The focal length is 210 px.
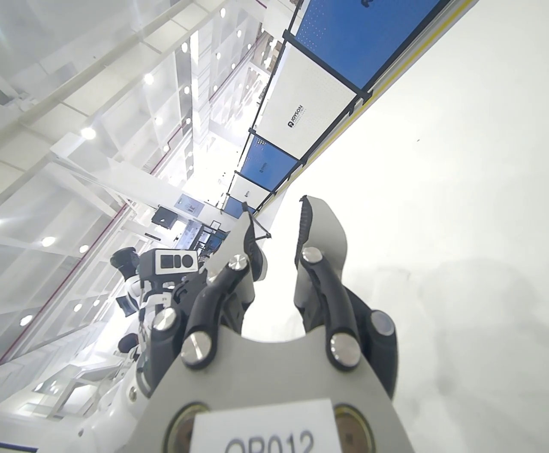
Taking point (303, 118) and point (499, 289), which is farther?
point (303, 118)

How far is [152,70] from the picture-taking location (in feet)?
14.08

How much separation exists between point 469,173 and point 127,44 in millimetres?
5869

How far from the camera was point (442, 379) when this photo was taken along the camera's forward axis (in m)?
0.12

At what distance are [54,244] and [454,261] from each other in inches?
254.33

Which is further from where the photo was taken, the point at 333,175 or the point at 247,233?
the point at 333,175

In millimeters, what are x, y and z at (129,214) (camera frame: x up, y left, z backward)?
(106, 3886, -5005)

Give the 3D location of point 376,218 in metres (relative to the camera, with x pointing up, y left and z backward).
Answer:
(0.000, -0.126, -0.247)

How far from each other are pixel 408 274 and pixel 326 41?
235.3 centimetres

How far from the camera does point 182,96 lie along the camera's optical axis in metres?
5.14

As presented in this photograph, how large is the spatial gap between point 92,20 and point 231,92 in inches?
128.08

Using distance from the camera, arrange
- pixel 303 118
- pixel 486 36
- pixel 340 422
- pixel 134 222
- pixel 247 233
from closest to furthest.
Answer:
pixel 340 422 < pixel 247 233 < pixel 486 36 < pixel 303 118 < pixel 134 222

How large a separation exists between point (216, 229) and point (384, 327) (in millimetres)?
4632

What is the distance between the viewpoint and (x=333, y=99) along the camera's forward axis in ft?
7.09

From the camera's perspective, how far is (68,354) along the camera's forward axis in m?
4.49

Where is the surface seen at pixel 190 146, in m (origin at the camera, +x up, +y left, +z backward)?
(2.254, 2.712, -6.029)

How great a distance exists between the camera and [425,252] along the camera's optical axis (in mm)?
170

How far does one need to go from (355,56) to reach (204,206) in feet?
13.09

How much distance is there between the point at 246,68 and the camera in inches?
233.51

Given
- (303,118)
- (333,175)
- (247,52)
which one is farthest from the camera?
(247,52)

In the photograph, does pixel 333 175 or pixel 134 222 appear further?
pixel 134 222

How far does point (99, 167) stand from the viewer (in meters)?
3.90

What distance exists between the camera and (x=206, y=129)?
5972mm
